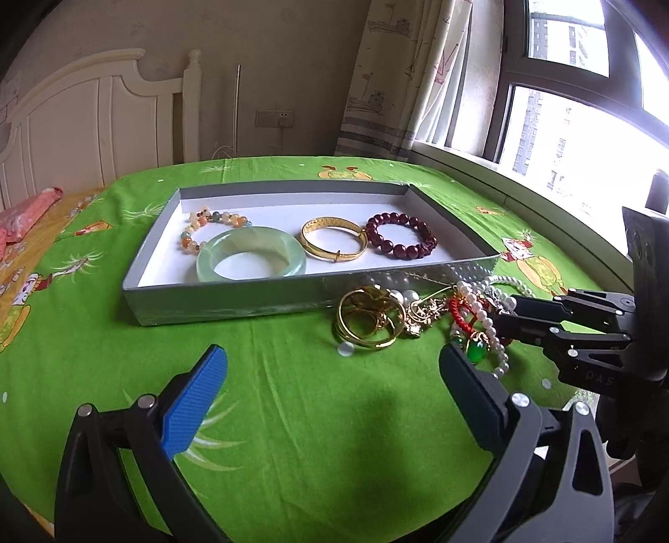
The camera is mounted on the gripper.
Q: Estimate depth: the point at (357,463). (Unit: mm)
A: ~93 mm
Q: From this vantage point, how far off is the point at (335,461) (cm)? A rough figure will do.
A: ~9 cm
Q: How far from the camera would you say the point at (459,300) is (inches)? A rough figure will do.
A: ~7 in
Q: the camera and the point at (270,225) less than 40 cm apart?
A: yes
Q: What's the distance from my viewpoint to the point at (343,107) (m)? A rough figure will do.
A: ~1.07 m
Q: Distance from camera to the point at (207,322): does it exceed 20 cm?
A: no
